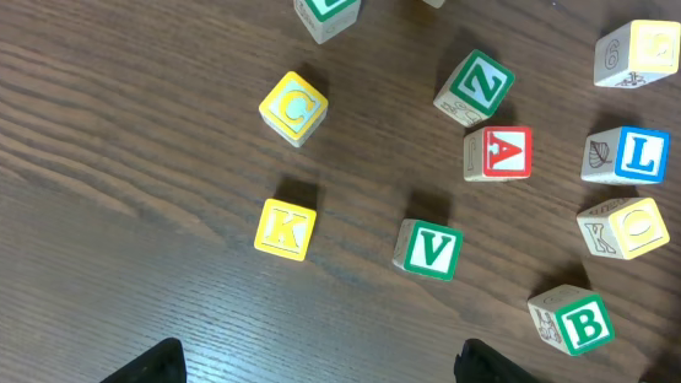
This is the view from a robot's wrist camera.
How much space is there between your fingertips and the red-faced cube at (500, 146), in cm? 18.8
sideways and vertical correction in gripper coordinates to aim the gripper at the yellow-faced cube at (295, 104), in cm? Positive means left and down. (+1.3, -3.2)
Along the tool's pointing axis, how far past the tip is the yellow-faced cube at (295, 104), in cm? 16.1
